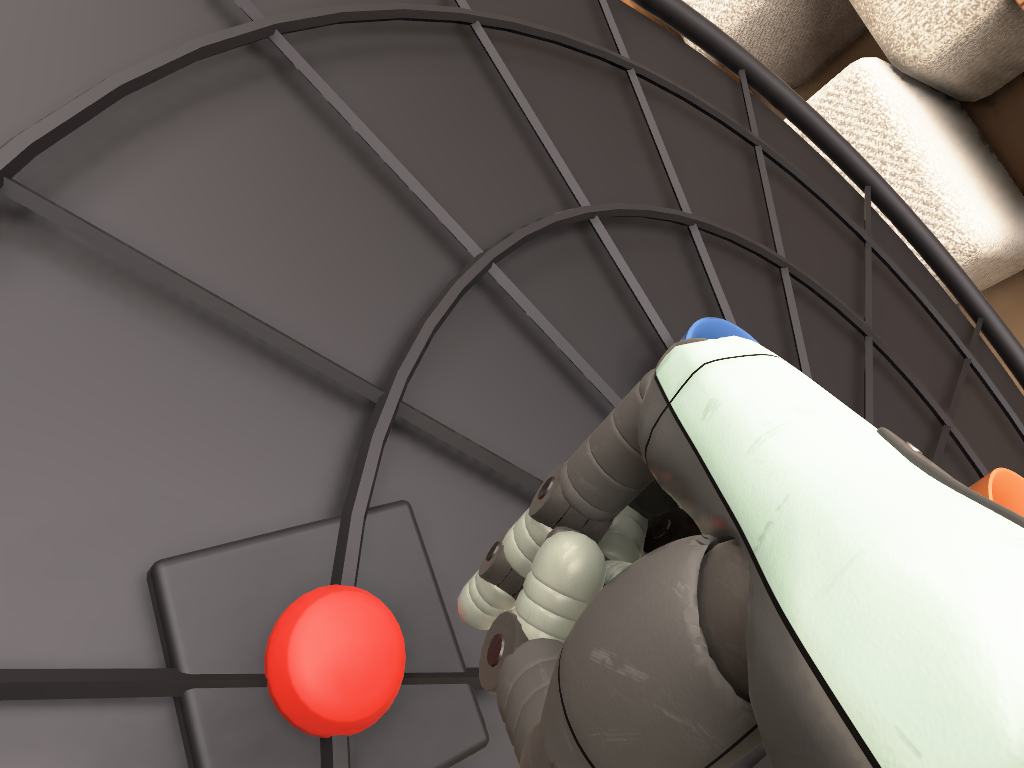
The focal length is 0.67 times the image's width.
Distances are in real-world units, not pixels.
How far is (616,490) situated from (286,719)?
14.7cm

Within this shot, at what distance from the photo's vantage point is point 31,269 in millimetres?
257

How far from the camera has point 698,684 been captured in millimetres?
91

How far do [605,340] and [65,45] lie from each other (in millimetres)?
311

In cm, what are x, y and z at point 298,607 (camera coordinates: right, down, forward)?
(-7.2, 7.6, 23.6)

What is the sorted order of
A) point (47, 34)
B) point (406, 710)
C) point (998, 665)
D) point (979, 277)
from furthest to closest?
point (979, 277)
point (47, 34)
point (406, 710)
point (998, 665)

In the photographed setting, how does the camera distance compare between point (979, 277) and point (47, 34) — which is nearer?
point (47, 34)

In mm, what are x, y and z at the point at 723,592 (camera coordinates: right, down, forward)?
(28, 28, 92)

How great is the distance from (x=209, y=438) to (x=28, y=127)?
13.7cm

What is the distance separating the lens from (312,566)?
253mm

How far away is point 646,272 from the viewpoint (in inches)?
19.53

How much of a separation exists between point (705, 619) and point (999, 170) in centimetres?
166.9

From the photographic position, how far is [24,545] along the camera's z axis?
21.9cm

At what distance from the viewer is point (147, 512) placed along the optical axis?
0.243 m

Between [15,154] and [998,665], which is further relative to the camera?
[15,154]

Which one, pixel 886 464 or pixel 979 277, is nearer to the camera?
pixel 886 464

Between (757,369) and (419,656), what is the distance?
19.1 centimetres

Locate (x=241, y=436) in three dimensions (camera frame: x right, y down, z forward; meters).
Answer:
(-0.107, 0.021, 0.274)

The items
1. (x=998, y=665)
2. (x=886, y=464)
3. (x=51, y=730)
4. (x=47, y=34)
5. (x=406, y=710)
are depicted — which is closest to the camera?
(x=998, y=665)

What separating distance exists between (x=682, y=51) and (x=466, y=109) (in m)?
0.378

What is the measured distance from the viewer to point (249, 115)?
0.351 m

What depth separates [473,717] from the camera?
0.858 feet

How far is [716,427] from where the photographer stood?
0.111 m
